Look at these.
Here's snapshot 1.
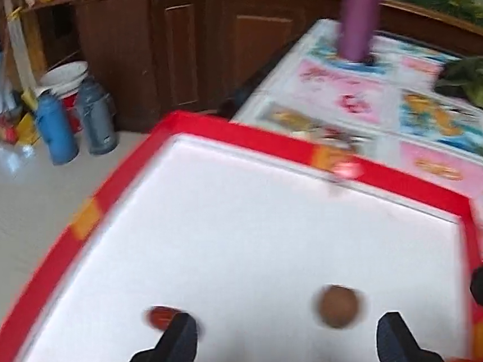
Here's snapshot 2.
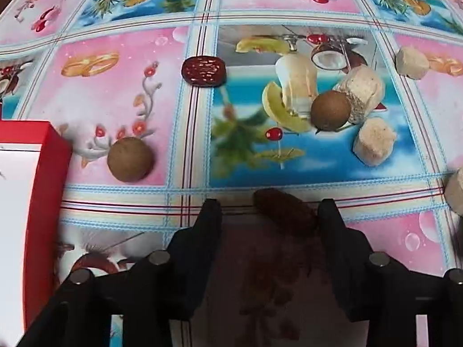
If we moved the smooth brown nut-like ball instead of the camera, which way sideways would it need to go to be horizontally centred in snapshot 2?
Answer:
right
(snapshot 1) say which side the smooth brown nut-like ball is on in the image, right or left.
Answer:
right
